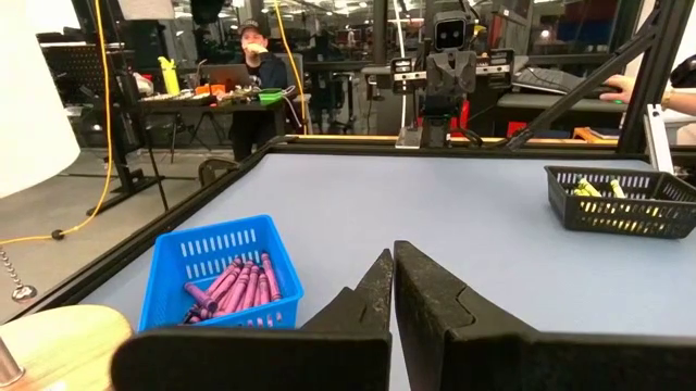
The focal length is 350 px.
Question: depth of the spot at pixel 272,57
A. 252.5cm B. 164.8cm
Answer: A

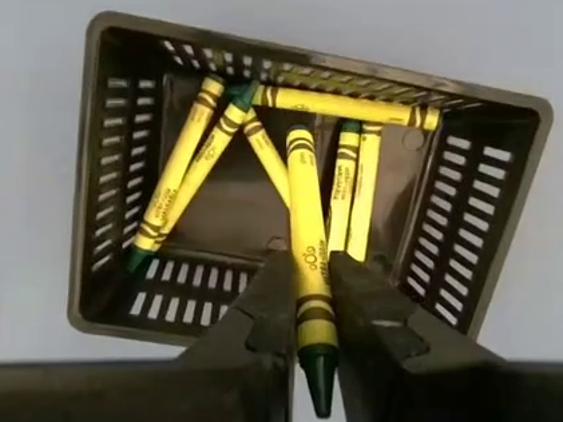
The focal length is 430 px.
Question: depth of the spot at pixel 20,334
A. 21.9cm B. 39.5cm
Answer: A

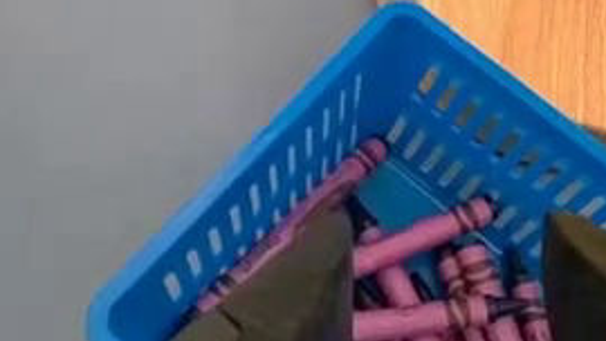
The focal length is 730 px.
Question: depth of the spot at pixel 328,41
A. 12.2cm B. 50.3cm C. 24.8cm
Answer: C

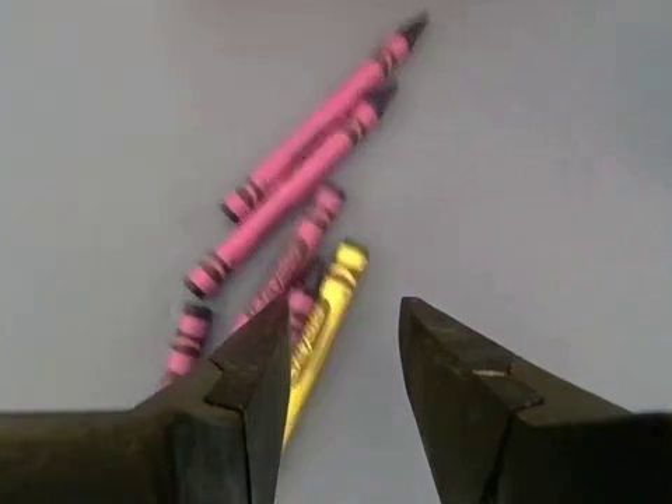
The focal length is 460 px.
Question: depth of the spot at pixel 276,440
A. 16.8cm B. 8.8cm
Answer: B

